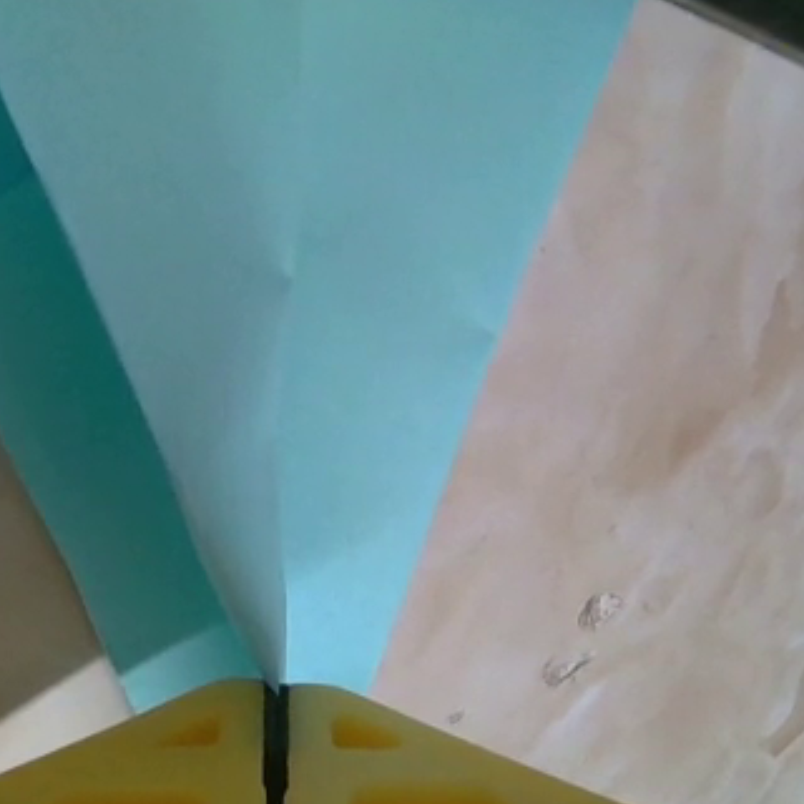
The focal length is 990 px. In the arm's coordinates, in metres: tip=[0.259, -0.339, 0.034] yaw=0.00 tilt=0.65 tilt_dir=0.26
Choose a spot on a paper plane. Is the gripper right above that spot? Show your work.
Paper plane: pixel (287, 265)
Going straight down, the gripper lands at: (184, 651)
Gap right in the image ≈ 0.012 m
Gap up in the image ≈ 0.041 m
Image right, in the arm's axes = (cos(yaw), sin(yaw)) = (cos(0.00), sin(0.00)) = (1.000, 0.000)
Image up, in the arm's axes = (-sin(yaw), cos(yaw)) = (0.000, 1.000)
Move = gap right · image right + gap up · image up = 0.012 · (1.000, 0.000) + 0.041 · (0.000, 1.000) = (0.012, 0.041) m
Target = tip + move = (0.259, -0.339) + (0.012, 0.041) = (0.271, -0.298) m
Length of the move = √(0.012² + 0.041²) = 0.043 m
Lined up (within 0.02 m)? 0.043 ≥ 0.02, so no
